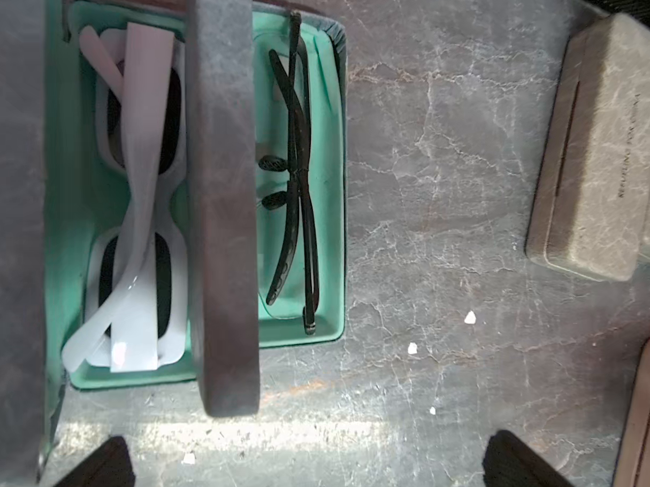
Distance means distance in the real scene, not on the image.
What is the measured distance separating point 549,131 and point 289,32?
0.205 m

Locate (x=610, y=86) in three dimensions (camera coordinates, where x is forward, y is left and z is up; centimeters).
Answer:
(24.5, -18.6, 9.6)

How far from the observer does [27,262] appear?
9.5 centimetres

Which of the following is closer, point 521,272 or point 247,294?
point 247,294

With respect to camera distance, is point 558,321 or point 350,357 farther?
point 558,321

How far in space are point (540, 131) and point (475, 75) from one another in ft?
0.222

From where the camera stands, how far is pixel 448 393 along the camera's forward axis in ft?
0.809

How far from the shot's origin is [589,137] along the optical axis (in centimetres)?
24.2

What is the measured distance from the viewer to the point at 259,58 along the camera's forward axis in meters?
0.186

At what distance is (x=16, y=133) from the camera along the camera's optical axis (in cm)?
9.3

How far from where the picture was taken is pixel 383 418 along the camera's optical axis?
229 millimetres

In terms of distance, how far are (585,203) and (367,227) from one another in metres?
0.142

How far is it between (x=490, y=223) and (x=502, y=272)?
0.113 ft

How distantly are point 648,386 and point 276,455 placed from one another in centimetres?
30.9

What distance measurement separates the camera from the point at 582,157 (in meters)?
0.243

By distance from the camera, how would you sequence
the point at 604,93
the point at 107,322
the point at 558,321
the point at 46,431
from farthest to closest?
the point at 558,321, the point at 604,93, the point at 107,322, the point at 46,431

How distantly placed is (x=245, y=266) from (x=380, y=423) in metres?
0.165

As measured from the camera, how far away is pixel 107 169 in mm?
164

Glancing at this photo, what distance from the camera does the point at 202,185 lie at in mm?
107

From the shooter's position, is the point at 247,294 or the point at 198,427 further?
the point at 198,427

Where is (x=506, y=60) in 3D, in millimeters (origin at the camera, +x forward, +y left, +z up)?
(257, -125, 119)

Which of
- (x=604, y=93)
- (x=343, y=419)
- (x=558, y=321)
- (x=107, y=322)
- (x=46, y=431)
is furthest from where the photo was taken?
(x=558, y=321)

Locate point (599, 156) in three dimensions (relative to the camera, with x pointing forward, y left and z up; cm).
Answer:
(24.2, -17.7, 5.2)
